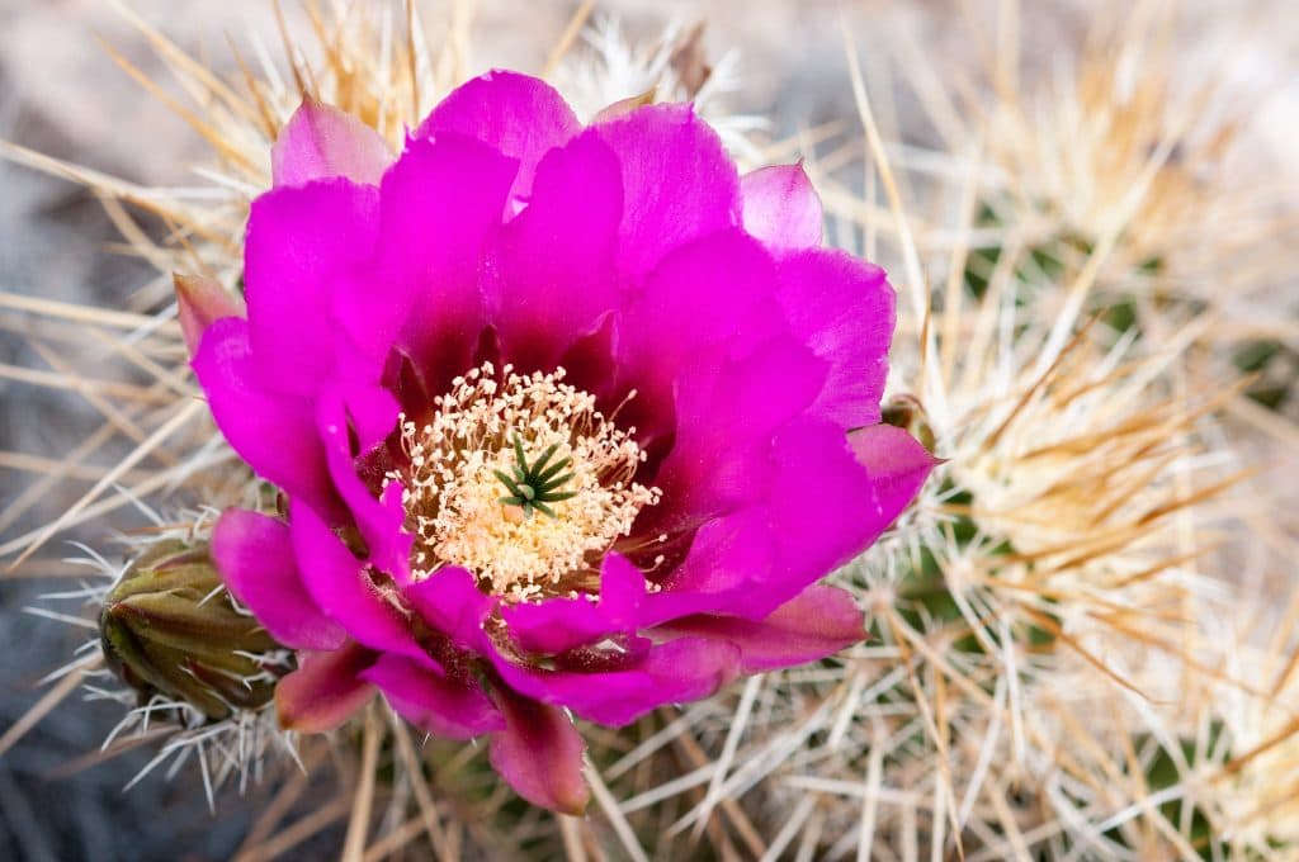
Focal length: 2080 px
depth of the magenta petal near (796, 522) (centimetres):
18.2
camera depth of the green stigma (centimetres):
20.2
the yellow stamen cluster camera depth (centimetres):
21.6
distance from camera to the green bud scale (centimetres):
19.0
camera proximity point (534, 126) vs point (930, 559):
point (534, 126)
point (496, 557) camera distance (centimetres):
21.2
